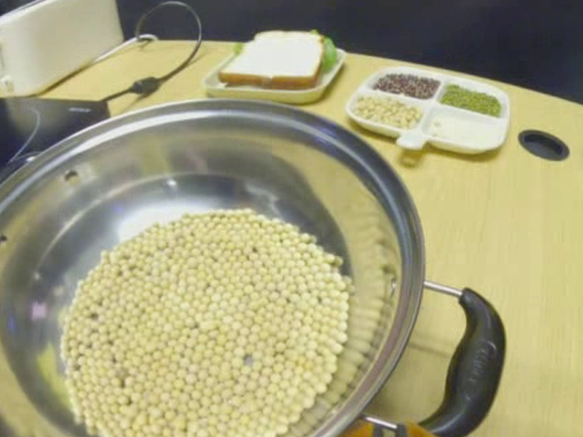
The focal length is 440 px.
Prompt: How far off is the wide steel pot @ 38,241 from pixel 94,251? Tell me briefly. Not visible? Then just say 'skip'.
Response: Straight line: 4 cm.

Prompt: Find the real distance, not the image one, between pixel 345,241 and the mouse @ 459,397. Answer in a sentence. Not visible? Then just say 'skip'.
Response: skip

Prompt: Compute the depth of pixel 476,433 in camera coordinates. Answer in a sentence.
Response: The camera is 18 cm from pixel 476,433.

Prompt: pixel 507,209 further from lens than pixel 402,106
Response: no

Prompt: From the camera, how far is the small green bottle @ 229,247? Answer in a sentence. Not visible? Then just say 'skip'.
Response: skip

